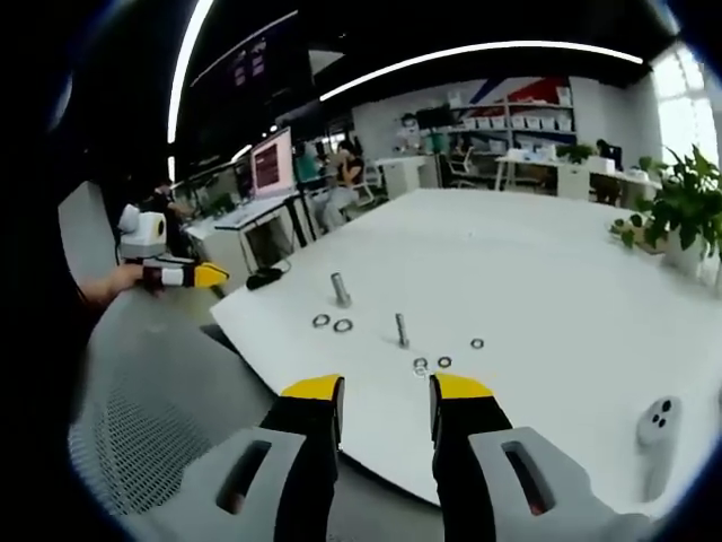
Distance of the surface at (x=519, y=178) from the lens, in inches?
In camera coordinates, the surface at (x=519, y=178) has a depth of 154.9 inches.
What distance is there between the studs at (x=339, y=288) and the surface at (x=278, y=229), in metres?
The vector from the studs at (x=339, y=288) to the surface at (x=278, y=229) has a length of 2.241 metres.
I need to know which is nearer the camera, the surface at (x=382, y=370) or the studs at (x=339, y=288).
In the comparison between the surface at (x=382, y=370) and the studs at (x=339, y=288), the closer to the camera is the surface at (x=382, y=370).
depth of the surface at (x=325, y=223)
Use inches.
In this image, the depth of the surface at (x=325, y=223) is roughly 98.1 inches.
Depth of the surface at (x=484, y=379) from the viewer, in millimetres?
Along the camera's viewing axis, the surface at (x=484, y=379) is 254 millimetres out.
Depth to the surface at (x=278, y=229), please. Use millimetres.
The distance between the lens and the surface at (x=278, y=229) is 2391 millimetres.
